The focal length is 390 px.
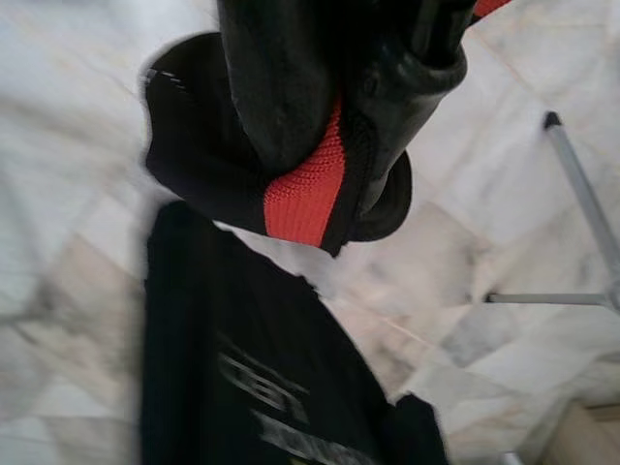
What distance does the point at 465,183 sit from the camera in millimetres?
851

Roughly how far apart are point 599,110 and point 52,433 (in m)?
1.53

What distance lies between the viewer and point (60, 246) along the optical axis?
2.600 ft

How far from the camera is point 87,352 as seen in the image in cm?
91.8

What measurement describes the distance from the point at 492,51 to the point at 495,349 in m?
0.80

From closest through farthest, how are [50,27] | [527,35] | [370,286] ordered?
[50,27]
[527,35]
[370,286]

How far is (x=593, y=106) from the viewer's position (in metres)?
0.81

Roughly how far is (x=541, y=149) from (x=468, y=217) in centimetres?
20.5

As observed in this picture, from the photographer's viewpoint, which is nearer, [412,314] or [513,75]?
[513,75]

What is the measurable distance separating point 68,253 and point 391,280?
715mm

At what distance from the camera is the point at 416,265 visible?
3.063 feet

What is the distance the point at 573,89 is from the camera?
79.2 cm

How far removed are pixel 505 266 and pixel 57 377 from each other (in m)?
1.13

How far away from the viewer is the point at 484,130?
2.628ft

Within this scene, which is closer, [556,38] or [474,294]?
[556,38]

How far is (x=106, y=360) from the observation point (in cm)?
93.6

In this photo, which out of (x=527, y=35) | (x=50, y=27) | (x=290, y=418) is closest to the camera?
(x=290, y=418)

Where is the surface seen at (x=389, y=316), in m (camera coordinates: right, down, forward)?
(0.200, 0.202, 0.997)

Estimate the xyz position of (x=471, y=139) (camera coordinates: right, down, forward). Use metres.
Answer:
(0.331, -0.202, 0.807)

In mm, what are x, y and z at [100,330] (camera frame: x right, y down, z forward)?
(-489, 216, 895)

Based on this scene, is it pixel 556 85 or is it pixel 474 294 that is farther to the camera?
pixel 474 294

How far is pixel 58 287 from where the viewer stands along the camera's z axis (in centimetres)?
83.2

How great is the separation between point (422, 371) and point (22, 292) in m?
1.02
